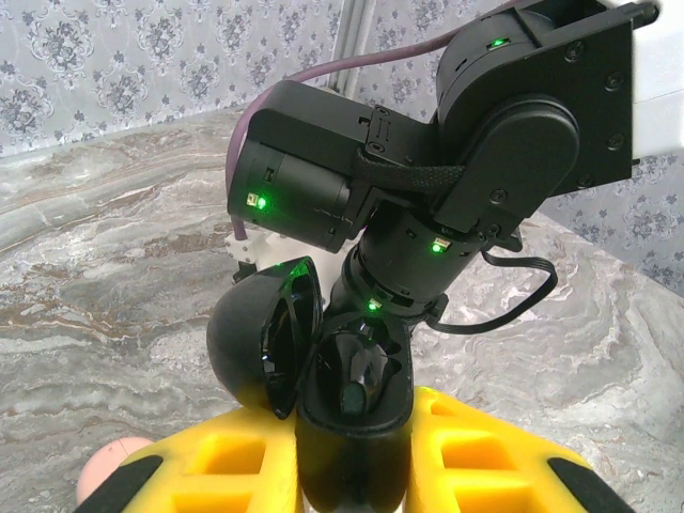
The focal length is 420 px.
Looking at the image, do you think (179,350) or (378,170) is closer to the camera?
(378,170)

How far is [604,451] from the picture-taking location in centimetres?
35.9

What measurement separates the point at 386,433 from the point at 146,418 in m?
0.283

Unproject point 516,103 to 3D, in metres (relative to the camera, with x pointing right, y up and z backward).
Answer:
(0.058, 0.050, -0.136)

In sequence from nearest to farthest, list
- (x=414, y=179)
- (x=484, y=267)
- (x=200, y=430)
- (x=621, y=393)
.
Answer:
(x=200, y=430), (x=414, y=179), (x=621, y=393), (x=484, y=267)

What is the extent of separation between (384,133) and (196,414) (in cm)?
24.3

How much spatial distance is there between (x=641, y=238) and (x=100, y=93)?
2.573 ft

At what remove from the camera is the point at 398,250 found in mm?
192

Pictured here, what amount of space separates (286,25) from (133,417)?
61.8 centimetres

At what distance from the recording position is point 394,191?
6.82 inches

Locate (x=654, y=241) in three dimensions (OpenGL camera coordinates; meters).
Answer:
(0.477, 0.024, -0.628)

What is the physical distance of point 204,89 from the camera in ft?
2.010

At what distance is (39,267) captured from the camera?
0.361 metres

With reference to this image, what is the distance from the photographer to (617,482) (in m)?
0.341

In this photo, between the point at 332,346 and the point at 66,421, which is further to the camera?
the point at 66,421

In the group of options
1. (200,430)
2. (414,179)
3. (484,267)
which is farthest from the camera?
(484,267)

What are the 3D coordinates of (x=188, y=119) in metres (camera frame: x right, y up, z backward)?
(-0.215, 0.195, -0.593)

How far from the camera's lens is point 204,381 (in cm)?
32.2

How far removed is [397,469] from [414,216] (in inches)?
4.86

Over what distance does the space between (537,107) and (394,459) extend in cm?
11.9

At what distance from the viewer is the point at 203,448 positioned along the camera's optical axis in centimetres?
6.7

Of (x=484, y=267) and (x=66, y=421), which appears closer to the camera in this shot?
(x=66, y=421)

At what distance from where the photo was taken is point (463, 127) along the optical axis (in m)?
0.149
